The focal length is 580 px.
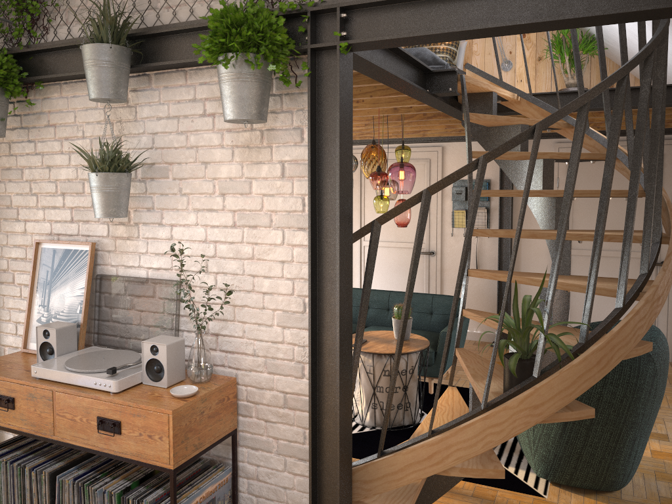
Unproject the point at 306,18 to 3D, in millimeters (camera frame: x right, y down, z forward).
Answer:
(-113, -812, 2258)

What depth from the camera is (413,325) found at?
5664mm

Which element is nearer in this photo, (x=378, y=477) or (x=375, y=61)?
(x=378, y=477)

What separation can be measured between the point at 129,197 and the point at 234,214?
2.01ft

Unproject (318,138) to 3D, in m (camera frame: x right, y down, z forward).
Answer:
(-0.07, -0.36, 2.34)

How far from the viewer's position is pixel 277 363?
8.30 feet

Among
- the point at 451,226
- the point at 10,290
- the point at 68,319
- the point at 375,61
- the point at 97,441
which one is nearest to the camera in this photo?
the point at 97,441

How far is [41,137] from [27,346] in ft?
3.58

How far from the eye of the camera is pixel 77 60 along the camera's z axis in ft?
9.37

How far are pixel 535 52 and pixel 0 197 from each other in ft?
17.9

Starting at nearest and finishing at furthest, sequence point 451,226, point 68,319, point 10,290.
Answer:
point 68,319 < point 10,290 < point 451,226

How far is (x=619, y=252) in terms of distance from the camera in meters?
6.20

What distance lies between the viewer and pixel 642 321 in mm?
2505

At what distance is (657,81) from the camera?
2.73m

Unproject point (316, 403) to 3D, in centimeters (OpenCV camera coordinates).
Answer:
(-8, 73, 241)

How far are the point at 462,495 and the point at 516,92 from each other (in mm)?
2722

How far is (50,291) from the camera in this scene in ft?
9.78

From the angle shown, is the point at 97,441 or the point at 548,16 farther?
the point at 97,441

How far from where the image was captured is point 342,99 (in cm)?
226

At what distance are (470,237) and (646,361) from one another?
5.37ft

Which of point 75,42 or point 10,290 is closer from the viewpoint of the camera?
point 75,42

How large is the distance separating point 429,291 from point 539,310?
15.4ft

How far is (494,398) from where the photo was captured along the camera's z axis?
7.97 feet
